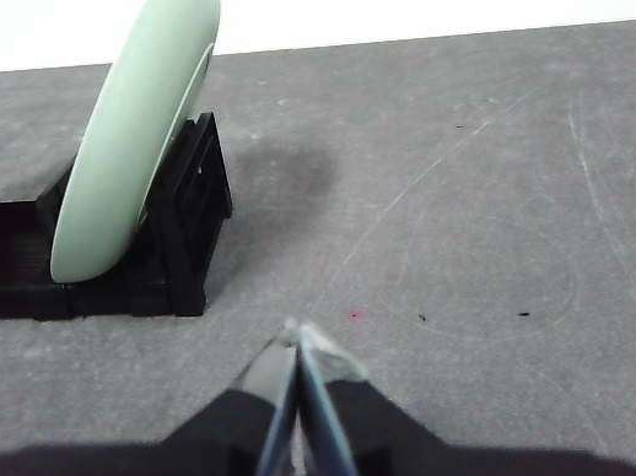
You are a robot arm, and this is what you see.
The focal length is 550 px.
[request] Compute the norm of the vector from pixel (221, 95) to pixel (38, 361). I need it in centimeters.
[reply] 39.8 centimeters
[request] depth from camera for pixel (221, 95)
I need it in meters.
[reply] 0.624 meters
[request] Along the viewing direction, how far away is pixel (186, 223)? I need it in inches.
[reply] 11.9 inches
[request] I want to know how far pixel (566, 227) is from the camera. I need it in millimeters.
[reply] 361 millimeters
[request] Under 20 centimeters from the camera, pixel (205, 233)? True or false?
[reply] False
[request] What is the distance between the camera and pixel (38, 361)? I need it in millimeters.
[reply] 302 millimeters
